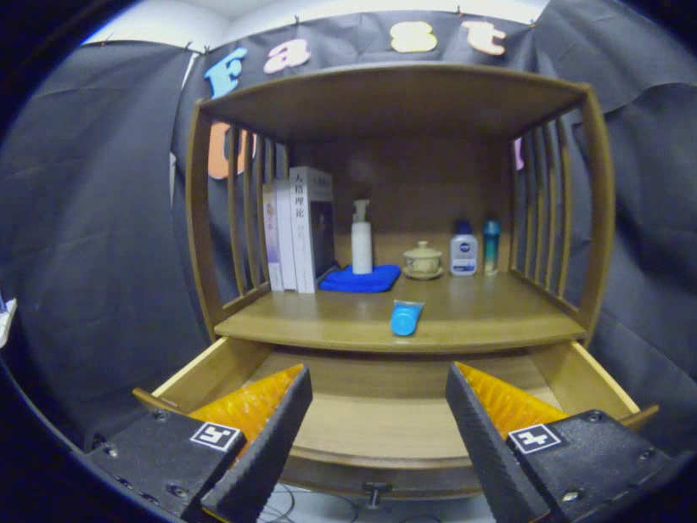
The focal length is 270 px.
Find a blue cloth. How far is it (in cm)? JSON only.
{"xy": [339, 282], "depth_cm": 53.1}
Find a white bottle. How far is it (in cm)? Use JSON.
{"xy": [362, 227], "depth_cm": 59.2}
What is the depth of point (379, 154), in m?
0.596
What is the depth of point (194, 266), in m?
0.310
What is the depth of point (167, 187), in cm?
87.2
